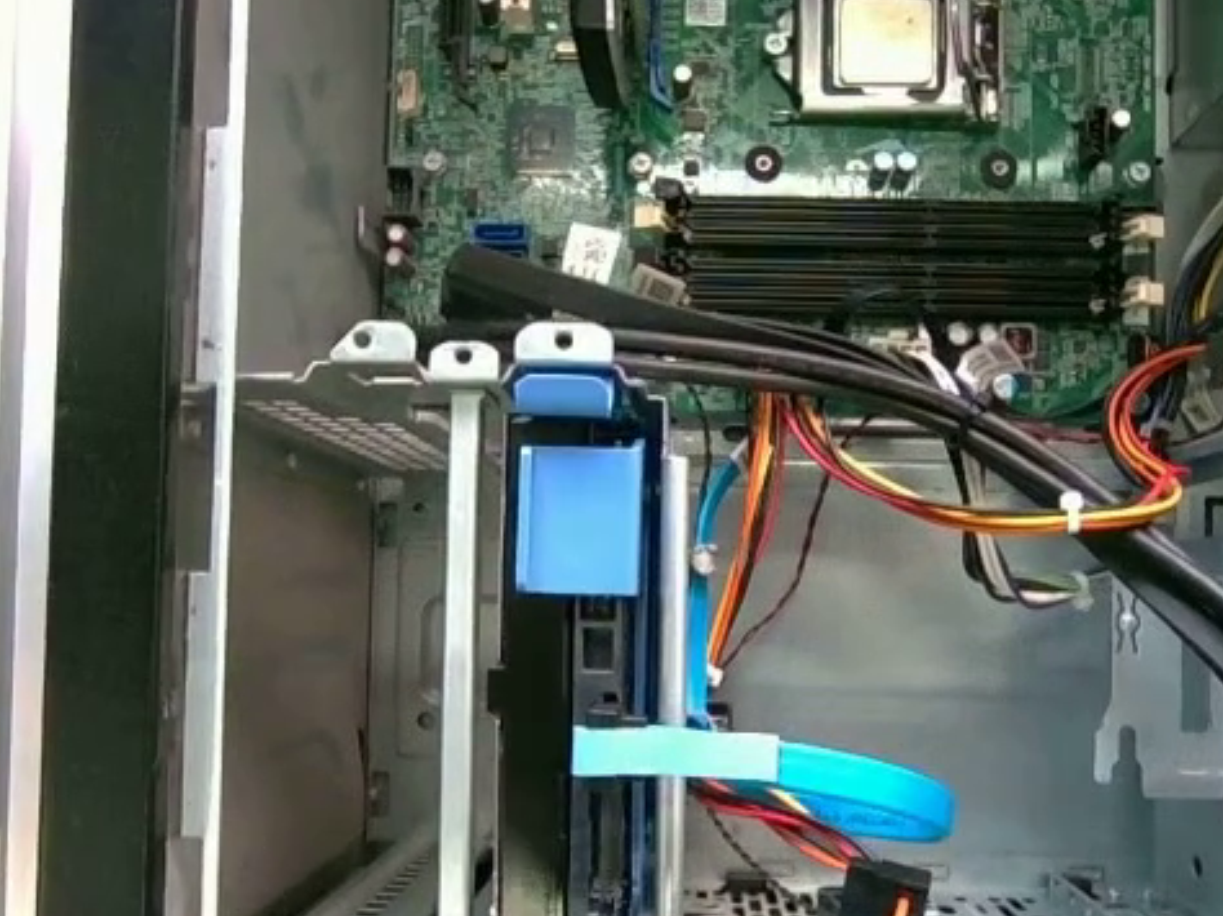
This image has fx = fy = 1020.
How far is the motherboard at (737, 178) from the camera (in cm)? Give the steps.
True span ≈ 24.3 cm
Opposite edges: (390, 178), (1154, 178)
Apparent span = 1154 − 390 = 764 px
Distance = focal length × true span ÷ apparent span = 1020 × 24.3 ÷ 764 = 32.4 cm
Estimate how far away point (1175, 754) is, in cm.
27.7
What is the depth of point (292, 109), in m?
0.255
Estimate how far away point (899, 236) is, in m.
0.320
